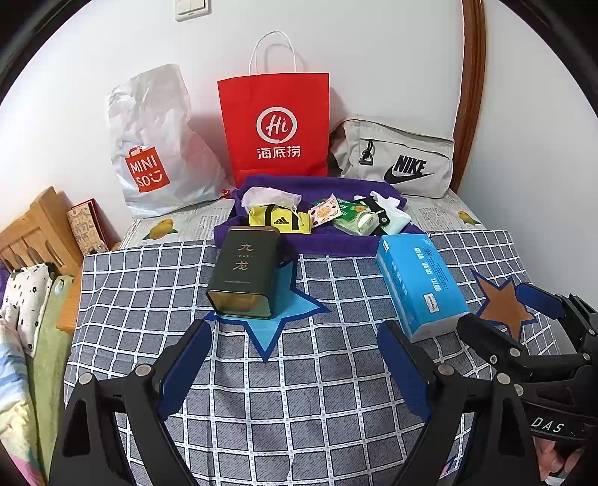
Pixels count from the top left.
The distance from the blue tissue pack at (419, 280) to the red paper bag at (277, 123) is 40.2 centimetres.
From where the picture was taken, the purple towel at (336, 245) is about 36.2 centimetres away.
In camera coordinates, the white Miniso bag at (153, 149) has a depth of 33.6 centimetres.
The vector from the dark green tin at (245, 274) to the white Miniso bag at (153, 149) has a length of 31.2 centimetres.
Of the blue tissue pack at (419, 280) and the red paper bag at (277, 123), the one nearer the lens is the blue tissue pack.
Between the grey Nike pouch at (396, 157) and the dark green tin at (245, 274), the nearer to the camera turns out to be the dark green tin.
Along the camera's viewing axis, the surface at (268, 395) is 22.9 centimetres out.
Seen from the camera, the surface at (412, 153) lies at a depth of 46.1 centimetres.
